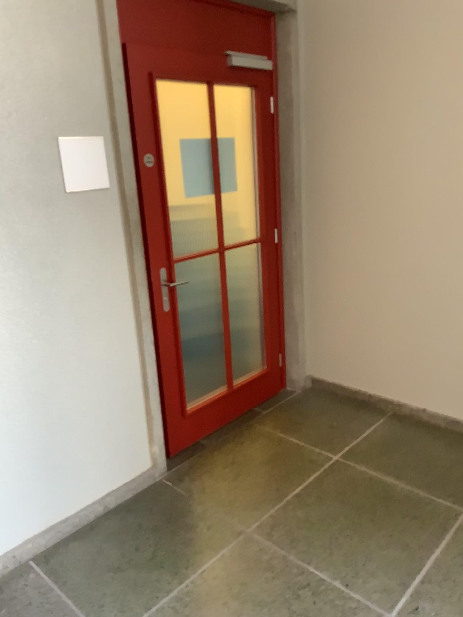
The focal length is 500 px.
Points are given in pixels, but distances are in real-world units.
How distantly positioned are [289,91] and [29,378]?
2.27m

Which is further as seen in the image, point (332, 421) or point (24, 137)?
point (332, 421)

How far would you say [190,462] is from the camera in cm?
276

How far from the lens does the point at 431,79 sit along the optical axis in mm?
2592

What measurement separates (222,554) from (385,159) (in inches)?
87.4

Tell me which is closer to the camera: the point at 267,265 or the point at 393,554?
the point at 393,554

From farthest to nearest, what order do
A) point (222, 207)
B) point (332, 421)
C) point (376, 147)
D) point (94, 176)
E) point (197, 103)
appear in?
point (222, 207) → point (332, 421) → point (376, 147) → point (197, 103) → point (94, 176)

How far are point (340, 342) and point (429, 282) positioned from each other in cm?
77

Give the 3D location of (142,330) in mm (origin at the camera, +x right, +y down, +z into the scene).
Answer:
(-434, 140, 2480)

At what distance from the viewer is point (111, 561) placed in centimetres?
210

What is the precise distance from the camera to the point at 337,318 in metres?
3.37

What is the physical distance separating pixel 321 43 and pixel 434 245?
136cm

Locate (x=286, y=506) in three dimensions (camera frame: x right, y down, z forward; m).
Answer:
(0.26, 0.96, 2.36)

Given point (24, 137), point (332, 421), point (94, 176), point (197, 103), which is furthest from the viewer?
point (332, 421)

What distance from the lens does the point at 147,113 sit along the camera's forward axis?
235 cm

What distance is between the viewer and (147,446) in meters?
2.61

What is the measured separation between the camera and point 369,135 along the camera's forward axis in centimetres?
291

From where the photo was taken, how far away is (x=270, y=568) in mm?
2010

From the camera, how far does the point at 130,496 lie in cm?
250

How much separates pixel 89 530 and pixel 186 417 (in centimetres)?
81

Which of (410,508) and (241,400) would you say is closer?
(410,508)

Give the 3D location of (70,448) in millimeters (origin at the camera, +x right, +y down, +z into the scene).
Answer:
(-727, 664, 2283)

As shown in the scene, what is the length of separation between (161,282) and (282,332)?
3.81 ft
